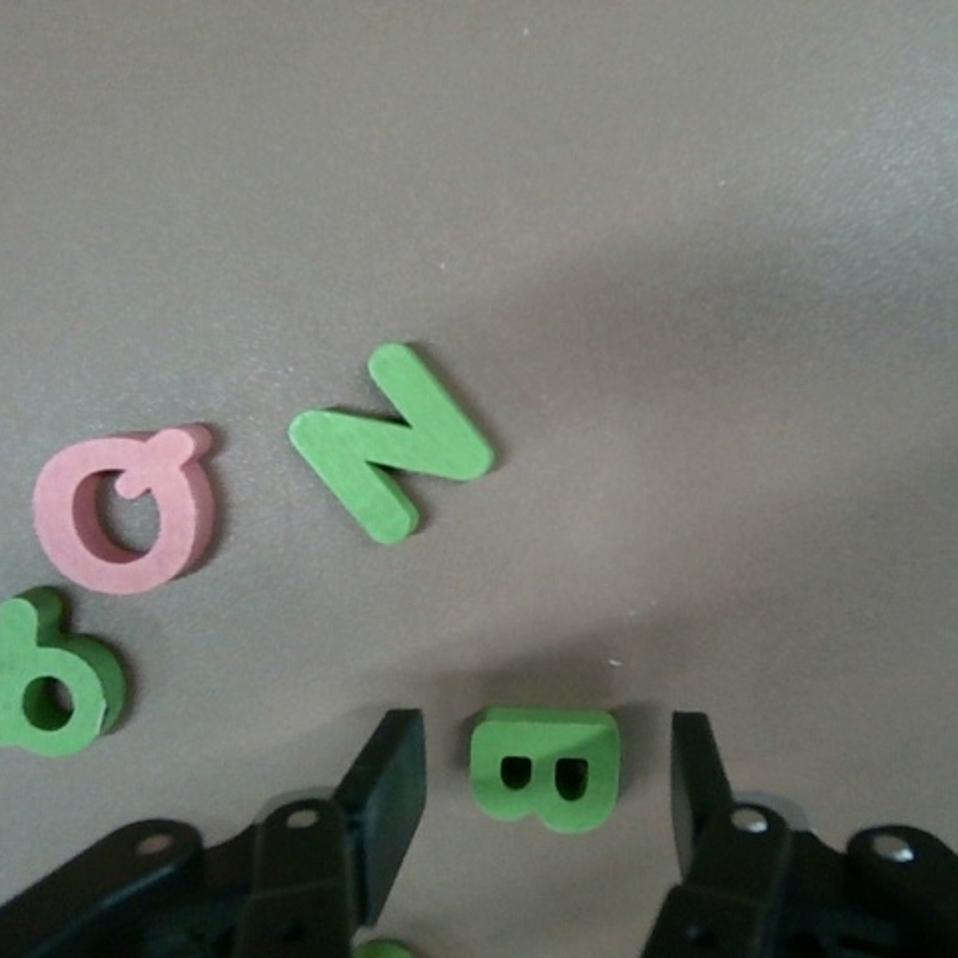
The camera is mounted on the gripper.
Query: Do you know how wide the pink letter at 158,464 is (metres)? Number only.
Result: 0.034
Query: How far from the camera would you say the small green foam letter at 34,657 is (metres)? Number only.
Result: 0.157
